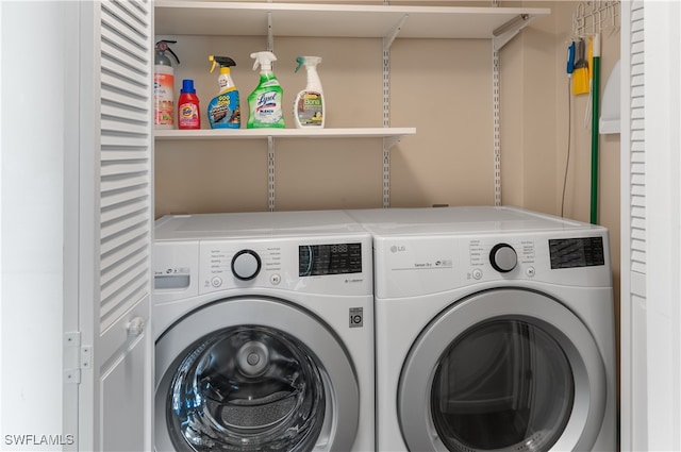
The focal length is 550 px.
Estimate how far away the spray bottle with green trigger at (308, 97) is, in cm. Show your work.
Opposite edges: (309, 55), (309, 128)
Physical size ≈ 26.2 cm
Size in pixels = 128 − 55 = 73 px
Distance from the camera = focal length × physical size / size in pixels = 550 × 26.2 / 73 = 197.4 cm
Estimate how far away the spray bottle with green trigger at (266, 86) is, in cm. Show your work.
Opposite edges: (265, 50), (265, 128)
Physical size ≈ 27.5 cm
Size in pixels = 128 − 50 = 78 px
Distance from the camera = focal length × physical size / size in pixels = 550 × 27.5 / 78 = 193.9 cm
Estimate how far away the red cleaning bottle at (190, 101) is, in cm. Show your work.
Opposite edges: (189, 78), (189, 129)
Physical size ≈ 18.6 cm
Size in pixels = 129 − 78 = 51 px
Distance from the camera = focal length × physical size / size in pixels = 550 × 18.6 / 51 = 200.6 cm
